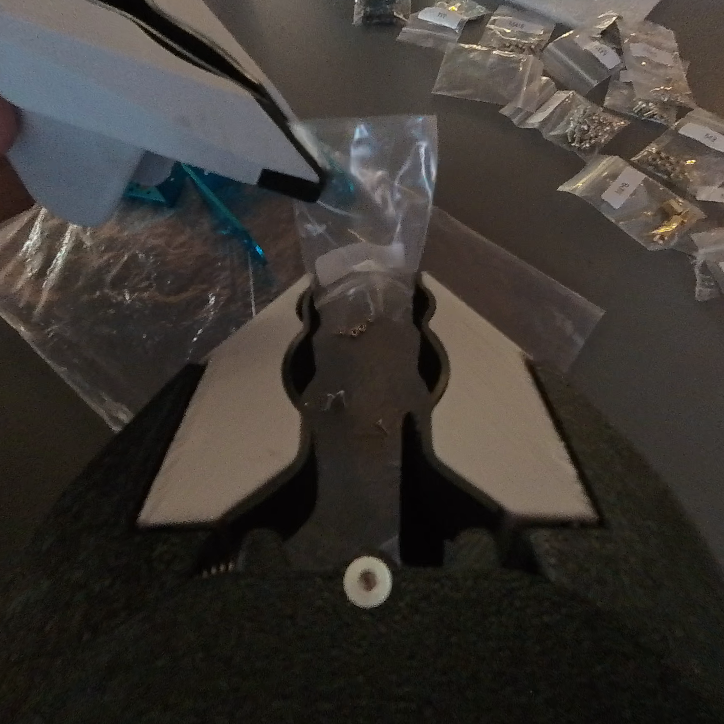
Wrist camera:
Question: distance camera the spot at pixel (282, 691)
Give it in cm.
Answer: 4.7

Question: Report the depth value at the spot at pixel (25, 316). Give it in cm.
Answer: 19.7

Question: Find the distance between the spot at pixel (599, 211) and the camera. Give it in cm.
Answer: 19.5

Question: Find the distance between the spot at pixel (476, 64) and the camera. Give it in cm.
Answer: 22.9

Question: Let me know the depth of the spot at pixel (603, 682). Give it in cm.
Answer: 4.7

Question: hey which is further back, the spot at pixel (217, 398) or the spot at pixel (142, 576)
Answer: spot at pixel (217, 398)

